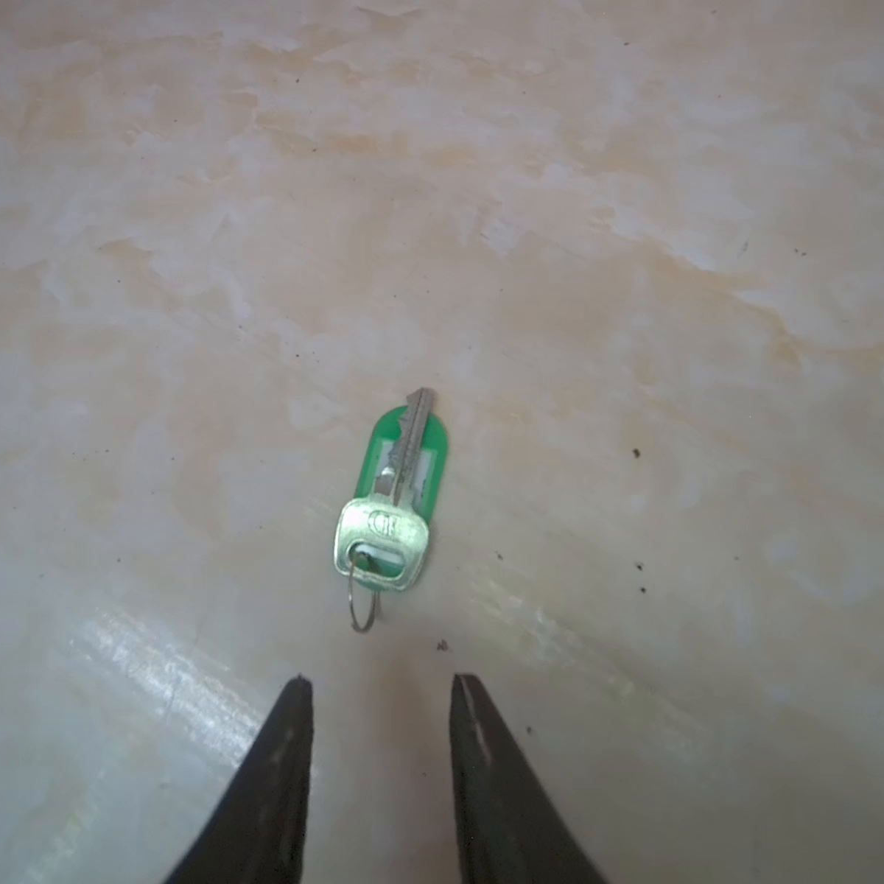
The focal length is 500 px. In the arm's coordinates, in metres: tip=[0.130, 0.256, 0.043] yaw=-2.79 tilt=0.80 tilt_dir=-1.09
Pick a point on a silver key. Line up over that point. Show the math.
Silver key: at (387, 499)
Spot straight below the gripper: (391, 677)
Error right in the picture: about -0.001 m
Error up in the picture: about 0.042 m
Picture right, in the arm's axes = (cos(yaw), sin(yaw)) = (cos(-2.79), sin(-2.79)) = (-0.939, -0.344)
Picture up, in the arm's axes = (-sin(yaw), cos(yaw)) = (0.344, -0.939)
Move = error right * picture right + error up * picture up = -0.001 * (-0.939, -0.344) + 0.042 * (0.344, -0.939) = (0.015, -0.039) m
Goal = tip + move = (0.130, 0.256) + (0.015, -0.039) = (0.145, 0.217) m
Distance to move = sqrt(0.015^2 + (-0.039)^2) = 0.042 m
Lined up before the move (within 0.02 m)? 0.042 >= 0.02, so no
